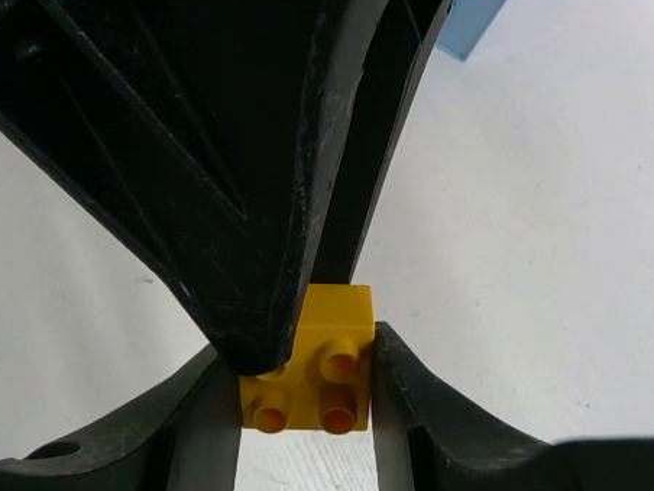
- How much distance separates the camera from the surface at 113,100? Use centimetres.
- About 9.7cm.
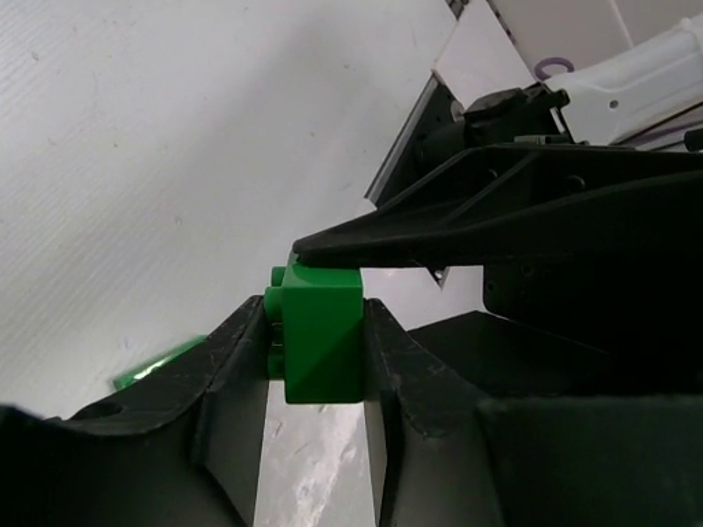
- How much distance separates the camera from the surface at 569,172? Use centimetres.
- About 15.7cm.
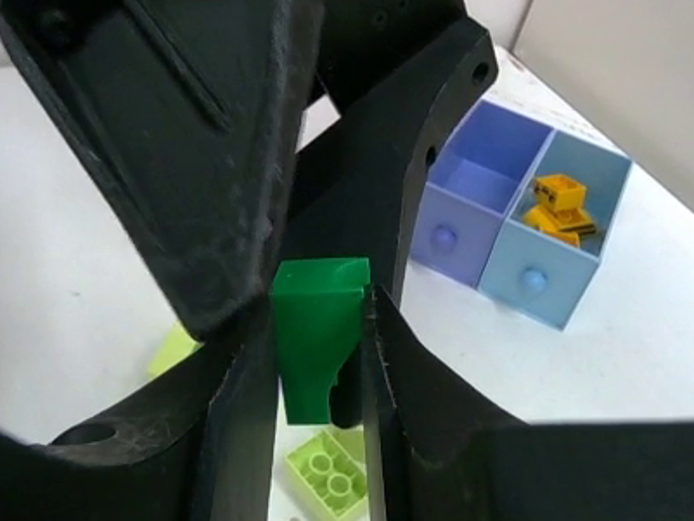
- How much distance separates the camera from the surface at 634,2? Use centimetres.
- About 73.8cm.
